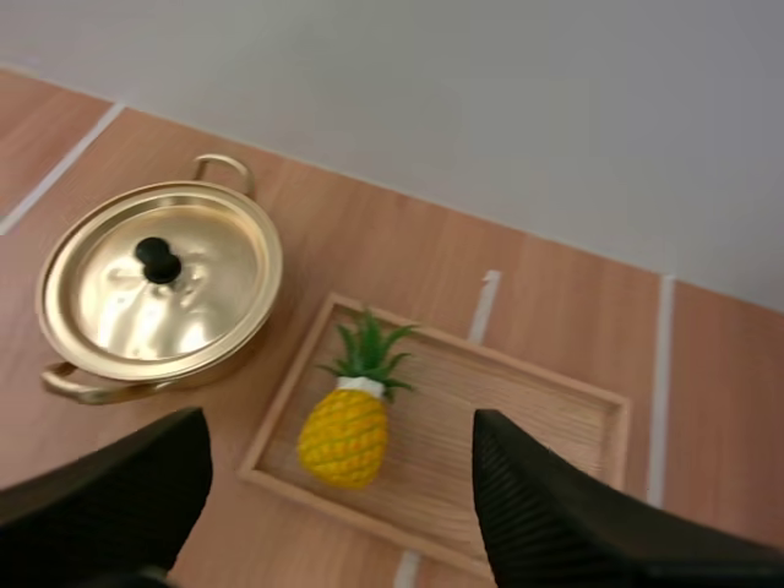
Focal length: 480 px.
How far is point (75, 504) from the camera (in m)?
0.069
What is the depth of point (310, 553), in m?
0.329
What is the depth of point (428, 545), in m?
0.323
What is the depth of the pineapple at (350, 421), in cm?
32.9
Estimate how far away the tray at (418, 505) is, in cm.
35.2
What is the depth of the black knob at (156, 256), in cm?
32.6
